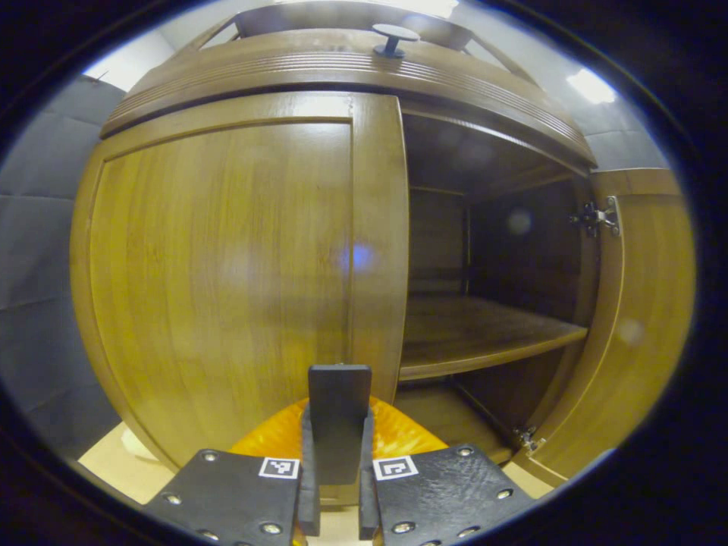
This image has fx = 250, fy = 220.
The image puts the point at 219,296 at a depth of fifteen centimetres.
The point at 218,218 has a depth from the camera of fifteen centimetres.
The segment joining the point at 212,302 and the point at 218,218 has a length of seven centimetres.
The range from the camera to the point at 212,302 is fifteen centimetres.
distance from the point at 183,177 to the point at 192,142 is roughly four centimetres
In camera coordinates, the point at 192,142 has a depth of thirteen centimetres.
From the lens, the point at 158,248 is about fourteen centimetres away.
The range from the camera to the point at 183,177 is fourteen centimetres.
